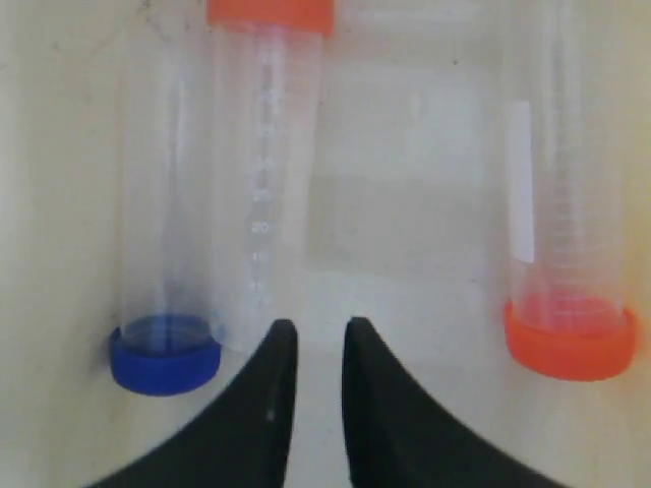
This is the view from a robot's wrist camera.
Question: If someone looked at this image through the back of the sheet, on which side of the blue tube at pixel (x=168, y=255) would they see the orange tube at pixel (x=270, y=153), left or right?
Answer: left

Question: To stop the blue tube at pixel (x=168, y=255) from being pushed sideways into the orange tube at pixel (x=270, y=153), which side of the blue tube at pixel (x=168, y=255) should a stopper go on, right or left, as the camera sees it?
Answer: right

